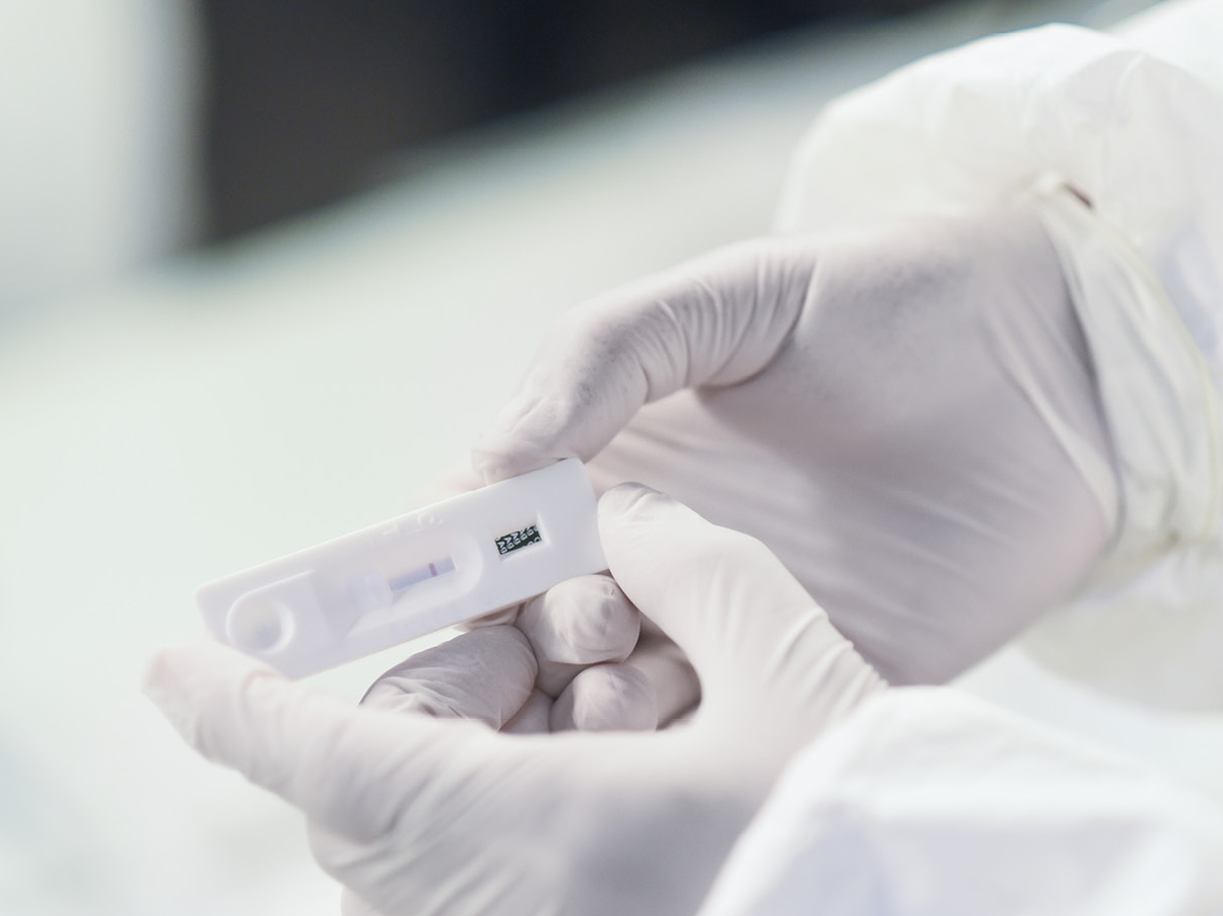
Say whether the rapid test cassette at 411,574 is located less than 0.6 metres from the camera that shot this. Write 1 for yes and 0 for no.
1

Say whether the white latex glove at 542,811 is located less than 0.4 metres from the camera that shot this. Write 1 for yes and 0 for no.
1

Say whether the surface at 972,352 is located less than 0.2 metres from the camera that shot this. Write 1 for yes and 0 for no.
0

Say whether the surface at 931,650 is located less than 0.47 metres from the camera that shot this. Write 1 for yes and 0 for no.
1

Say whether the surface at 354,847 is located less than 0.14 metres from the camera that shot this. Write 1 for yes and 0 for no.
0

Say whether the surface at 972,403 is located less than 0.1 metres from the camera that shot this. Write 1 for yes and 0 for no.
0

What's the as-the-crow-flies distance from the white latex glove at 542,811 to the rapid test cassette at 411,574? (Unit: metres)
0.060 metres

